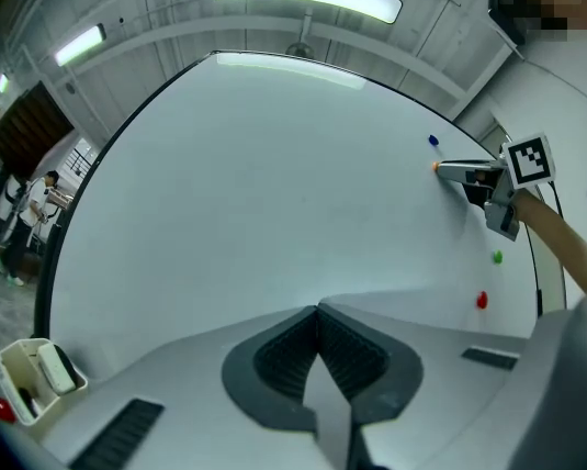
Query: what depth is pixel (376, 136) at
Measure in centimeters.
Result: Estimated at 23.9cm.
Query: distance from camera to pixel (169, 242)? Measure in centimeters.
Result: About 15.8cm from the camera.
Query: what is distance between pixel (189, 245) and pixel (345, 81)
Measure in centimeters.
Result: roughly 47.1cm
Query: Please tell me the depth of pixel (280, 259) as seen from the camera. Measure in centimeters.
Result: 16.4cm.
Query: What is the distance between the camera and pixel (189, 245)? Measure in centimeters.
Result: I'd say 16.0cm.
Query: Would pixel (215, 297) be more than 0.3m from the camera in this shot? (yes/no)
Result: No.
